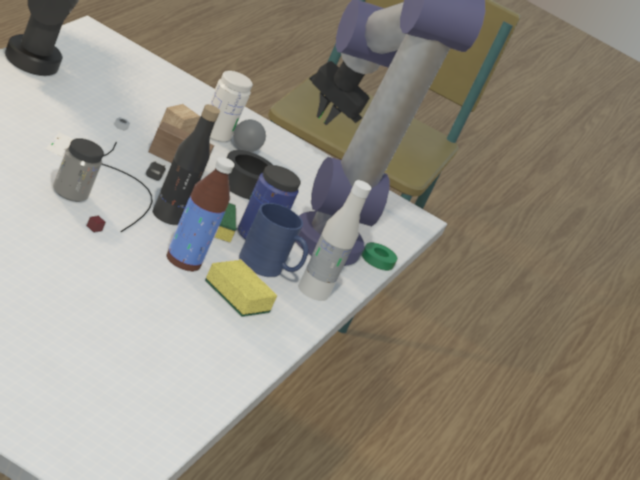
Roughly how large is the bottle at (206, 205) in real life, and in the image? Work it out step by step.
Physical size ≈ 21.5 cm
Edge pixels: (179, 268), (226, 159)
Apparent size = √((226 - 179)² + (268 - 159)²) = 119 px
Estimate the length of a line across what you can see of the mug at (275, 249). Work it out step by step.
Physical size ≈ 13.0 cm
Edge pixels: (264, 276), (292, 211)
Apparent size = √((292 - 264)² + (276 - 211)²) = 71 px
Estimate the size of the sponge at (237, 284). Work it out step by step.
Physical size ≈ 12.5 cm
Edge pixels: (214, 262), (266, 312)
Apparent size = √((266 - 214)² + (312 - 262)²) = 72 px
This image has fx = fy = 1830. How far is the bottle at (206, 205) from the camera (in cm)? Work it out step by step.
Depth = focal length · physical size / apparent size = 1830 · 21.5 / 119 = 330.6 cm
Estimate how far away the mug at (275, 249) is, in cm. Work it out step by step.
Depth = focal length · physical size / apparent size = 1830 · 13.0 / 71 = 335.1 cm
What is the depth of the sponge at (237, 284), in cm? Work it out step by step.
Depth = focal length · physical size / apparent size = 1830 · 12.5 / 72 = 317.7 cm
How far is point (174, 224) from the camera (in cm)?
330.9
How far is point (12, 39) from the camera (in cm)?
362.1
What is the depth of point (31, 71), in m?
3.598
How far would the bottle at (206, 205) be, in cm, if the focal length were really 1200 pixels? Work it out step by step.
Depth = focal length · physical size / apparent size = 1200 · 21.5 / 119 = 216.8 cm
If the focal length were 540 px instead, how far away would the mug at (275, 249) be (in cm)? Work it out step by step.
Depth = focal length · physical size / apparent size = 540 · 13.0 / 71 = 98.9 cm
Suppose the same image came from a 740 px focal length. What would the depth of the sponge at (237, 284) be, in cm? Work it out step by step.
Depth = focal length · physical size / apparent size = 740 · 12.5 / 72 = 128.5 cm
